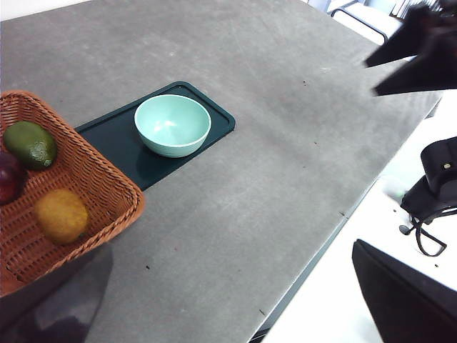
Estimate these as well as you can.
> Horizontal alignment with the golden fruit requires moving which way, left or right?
left
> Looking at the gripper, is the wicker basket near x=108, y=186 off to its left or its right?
left
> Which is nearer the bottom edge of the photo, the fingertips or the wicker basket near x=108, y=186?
the fingertips
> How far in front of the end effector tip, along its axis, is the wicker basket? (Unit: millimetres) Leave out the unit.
297
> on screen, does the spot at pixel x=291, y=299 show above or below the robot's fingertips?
below
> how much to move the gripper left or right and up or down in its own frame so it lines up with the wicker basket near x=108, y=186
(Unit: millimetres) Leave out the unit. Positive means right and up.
(-170, -100)
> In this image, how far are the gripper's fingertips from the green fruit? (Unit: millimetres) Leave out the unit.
420
